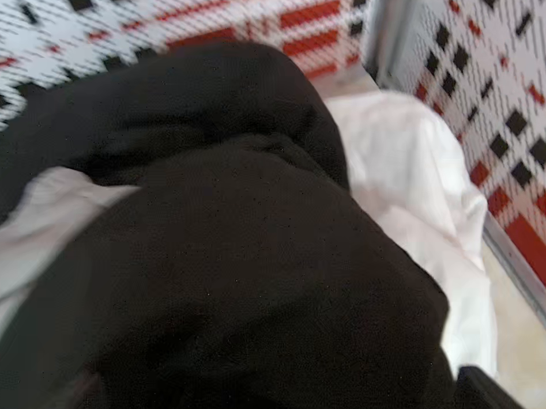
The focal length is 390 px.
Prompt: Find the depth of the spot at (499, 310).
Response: 31.6 centimetres.

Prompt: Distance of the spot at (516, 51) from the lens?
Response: 29.2 centimetres.

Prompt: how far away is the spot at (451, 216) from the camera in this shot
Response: 27.8 centimetres.

